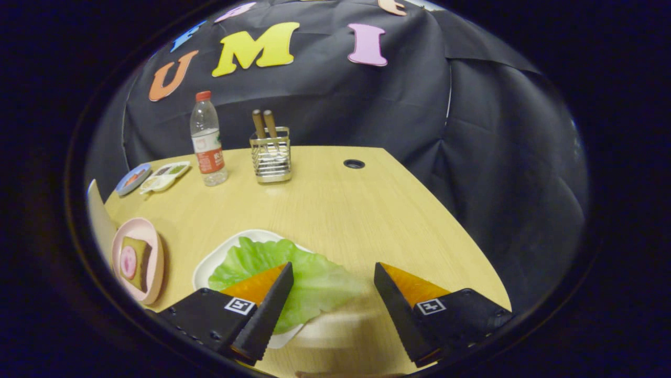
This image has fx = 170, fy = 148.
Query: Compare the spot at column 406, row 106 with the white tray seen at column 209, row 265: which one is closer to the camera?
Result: The white tray seen at column 209, row 265.
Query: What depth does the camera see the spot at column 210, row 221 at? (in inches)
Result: 8.4 in.
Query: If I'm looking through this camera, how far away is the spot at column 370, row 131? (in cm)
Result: 68.5 cm.
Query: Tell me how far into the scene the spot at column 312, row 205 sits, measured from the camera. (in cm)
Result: 28.1 cm.
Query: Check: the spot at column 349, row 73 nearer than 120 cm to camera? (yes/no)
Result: Yes.
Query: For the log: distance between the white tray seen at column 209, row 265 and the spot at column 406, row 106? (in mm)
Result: 841 mm.
